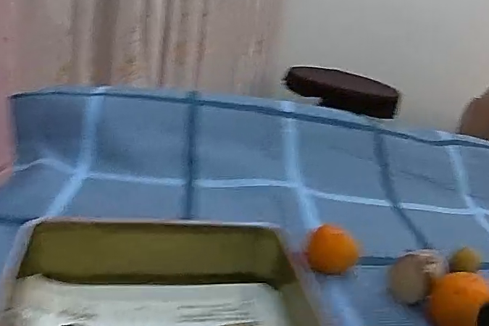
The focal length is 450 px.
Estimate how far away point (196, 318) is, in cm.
25.2
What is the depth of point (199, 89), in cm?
199.3
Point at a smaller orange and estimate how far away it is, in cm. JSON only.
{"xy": [333, 252], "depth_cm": 30.0}
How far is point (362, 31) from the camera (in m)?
2.387
